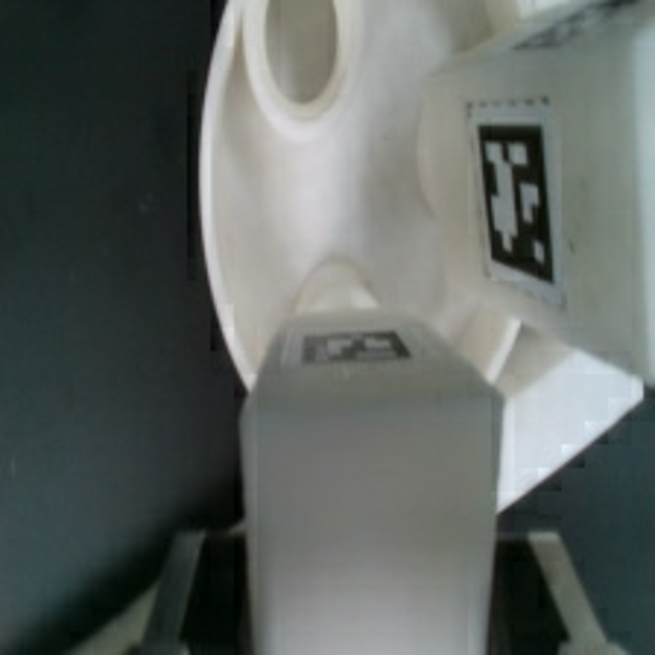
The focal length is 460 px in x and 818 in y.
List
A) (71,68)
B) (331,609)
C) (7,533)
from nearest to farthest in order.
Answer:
(331,609)
(71,68)
(7,533)

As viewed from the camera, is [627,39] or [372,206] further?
[372,206]

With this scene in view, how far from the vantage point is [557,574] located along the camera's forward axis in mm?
77

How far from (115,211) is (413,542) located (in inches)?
5.01

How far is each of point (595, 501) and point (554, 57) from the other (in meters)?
0.142

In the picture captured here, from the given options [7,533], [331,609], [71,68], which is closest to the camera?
[331,609]

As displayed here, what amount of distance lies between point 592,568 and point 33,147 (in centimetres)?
23.1

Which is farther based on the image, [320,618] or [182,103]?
[182,103]

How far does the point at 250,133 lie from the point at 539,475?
114 mm

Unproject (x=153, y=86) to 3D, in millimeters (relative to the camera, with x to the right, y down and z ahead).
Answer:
(-58, -43, 150)

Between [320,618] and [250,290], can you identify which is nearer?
[320,618]

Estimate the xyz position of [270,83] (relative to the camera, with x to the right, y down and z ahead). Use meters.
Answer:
(-0.019, -0.041, 0.142)

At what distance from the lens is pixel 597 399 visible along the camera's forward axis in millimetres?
153

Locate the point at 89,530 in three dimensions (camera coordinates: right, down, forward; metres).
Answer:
(-0.089, 0.043, 0.171)

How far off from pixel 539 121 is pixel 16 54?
0.153 m

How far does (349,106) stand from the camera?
0.152 m

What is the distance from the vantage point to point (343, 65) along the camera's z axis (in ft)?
0.486

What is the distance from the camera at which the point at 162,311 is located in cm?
16.2

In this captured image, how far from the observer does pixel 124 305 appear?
0.160 m

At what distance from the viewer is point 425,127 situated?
0.149 meters

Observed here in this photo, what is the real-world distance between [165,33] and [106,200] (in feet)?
0.121

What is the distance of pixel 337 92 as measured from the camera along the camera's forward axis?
0.488 feet

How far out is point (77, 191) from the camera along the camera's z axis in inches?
6.03
